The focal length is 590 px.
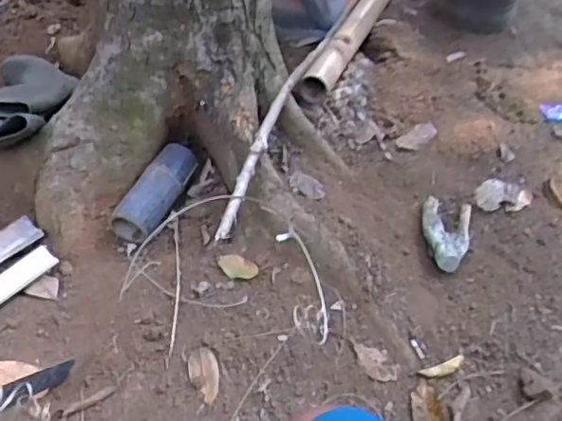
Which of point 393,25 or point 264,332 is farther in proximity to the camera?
point 393,25

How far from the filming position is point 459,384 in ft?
3.36

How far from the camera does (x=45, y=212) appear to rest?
121.0 cm

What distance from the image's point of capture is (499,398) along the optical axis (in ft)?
3.34

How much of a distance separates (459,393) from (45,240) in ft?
2.79

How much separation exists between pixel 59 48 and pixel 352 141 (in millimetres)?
931

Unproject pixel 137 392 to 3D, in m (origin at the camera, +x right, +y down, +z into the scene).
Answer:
(-0.242, 0.305, 0.986)

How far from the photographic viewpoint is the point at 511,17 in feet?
5.96

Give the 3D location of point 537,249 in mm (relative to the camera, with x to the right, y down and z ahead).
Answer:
(545, 84, 1267)

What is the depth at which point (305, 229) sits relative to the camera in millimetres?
1192

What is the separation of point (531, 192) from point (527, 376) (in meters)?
0.50

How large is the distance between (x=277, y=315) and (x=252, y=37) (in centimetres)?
62.7

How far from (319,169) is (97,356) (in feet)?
2.04

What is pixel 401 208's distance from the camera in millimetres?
1301

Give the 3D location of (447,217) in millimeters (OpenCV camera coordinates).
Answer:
(359, 15, 1283)

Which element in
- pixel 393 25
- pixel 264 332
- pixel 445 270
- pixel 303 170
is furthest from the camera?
pixel 393 25

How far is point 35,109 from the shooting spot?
4.270ft

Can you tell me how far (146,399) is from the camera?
97.6 centimetres

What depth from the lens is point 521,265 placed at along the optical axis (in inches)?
48.71

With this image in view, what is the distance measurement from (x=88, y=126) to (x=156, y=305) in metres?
0.41

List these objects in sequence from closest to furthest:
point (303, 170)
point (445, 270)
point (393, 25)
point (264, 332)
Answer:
point (264, 332)
point (445, 270)
point (303, 170)
point (393, 25)

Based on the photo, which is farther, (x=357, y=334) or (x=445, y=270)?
(x=445, y=270)
